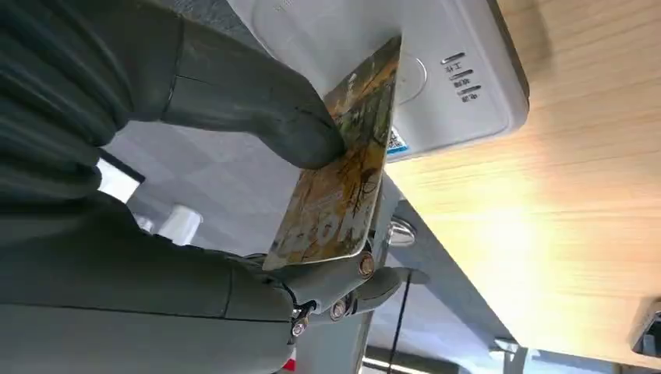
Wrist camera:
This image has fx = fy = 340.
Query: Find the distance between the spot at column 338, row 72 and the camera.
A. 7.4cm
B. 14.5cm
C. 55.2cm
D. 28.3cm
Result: B. 14.5cm
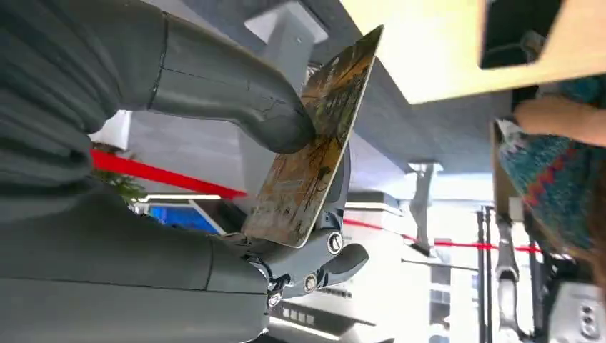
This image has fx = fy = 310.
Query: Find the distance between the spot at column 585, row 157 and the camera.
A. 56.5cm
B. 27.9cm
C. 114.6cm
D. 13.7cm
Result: A. 56.5cm
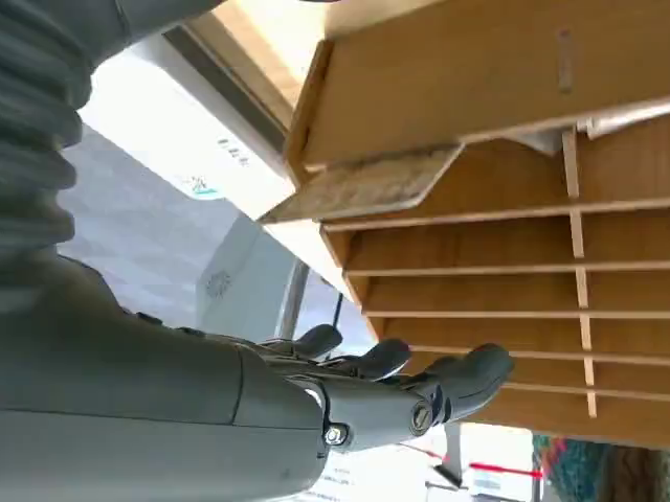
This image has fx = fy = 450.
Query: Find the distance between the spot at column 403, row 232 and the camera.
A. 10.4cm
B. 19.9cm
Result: B. 19.9cm
